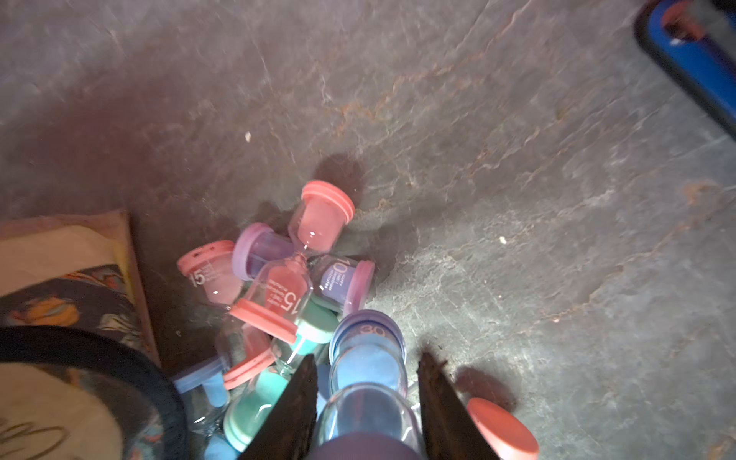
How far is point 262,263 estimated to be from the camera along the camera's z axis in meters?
0.196

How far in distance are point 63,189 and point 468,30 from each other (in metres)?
0.423

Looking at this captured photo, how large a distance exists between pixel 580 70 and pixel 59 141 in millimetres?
498

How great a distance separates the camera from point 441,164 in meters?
0.209

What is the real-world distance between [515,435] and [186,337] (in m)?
0.274

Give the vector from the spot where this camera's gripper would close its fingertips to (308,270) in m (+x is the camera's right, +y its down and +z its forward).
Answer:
(-0.040, -0.022, 0.088)

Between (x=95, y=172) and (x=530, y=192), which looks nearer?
(x=530, y=192)

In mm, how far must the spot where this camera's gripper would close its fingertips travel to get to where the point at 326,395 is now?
78

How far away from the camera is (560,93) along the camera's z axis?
196 mm

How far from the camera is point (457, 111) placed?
0.685 ft

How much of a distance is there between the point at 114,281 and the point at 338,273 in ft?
0.588

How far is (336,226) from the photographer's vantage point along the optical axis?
19.4cm

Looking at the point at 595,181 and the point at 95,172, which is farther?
the point at 95,172

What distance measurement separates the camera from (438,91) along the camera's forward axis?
0.212 m

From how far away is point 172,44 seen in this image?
0.258 m

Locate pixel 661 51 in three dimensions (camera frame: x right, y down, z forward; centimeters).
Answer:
(20.8, -11.4, 18.0)

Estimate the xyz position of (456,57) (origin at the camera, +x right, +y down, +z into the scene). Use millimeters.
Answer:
(76, -128, 211)

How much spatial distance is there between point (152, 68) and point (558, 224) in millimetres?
394

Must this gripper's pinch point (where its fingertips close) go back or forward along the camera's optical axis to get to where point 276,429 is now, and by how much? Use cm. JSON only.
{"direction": "back", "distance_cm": 3.6}

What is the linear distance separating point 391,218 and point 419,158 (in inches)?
2.02

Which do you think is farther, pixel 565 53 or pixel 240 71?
pixel 240 71

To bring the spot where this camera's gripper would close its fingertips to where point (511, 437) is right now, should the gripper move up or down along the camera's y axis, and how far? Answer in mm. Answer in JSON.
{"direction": "down", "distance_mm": 72}

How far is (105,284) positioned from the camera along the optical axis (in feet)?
0.634

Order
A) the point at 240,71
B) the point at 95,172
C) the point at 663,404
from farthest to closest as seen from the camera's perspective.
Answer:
the point at 95,172
the point at 240,71
the point at 663,404

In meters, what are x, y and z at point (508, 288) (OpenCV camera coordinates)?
(0.110, 0.044, 0.197)

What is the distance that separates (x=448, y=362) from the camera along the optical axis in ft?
0.660

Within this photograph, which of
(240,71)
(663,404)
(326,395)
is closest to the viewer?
(326,395)
